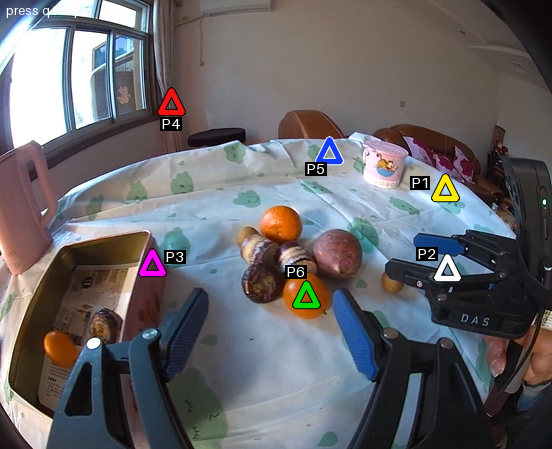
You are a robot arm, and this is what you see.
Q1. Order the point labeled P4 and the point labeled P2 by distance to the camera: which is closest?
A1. Should be the point labeled P2.

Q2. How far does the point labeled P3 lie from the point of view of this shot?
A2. Somewhere near 17.4 cm.

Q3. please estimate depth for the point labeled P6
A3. I'd say 15.4 cm.

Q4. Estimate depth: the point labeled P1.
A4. 32.3 cm, roughly.

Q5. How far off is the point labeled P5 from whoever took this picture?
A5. It's about 43.5 cm away.

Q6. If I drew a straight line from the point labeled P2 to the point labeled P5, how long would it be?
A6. Roughly 34.5 cm.

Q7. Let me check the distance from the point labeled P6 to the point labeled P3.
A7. Roughly 13.9 cm.

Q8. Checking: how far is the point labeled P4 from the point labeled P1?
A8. About 239.1 cm apart.

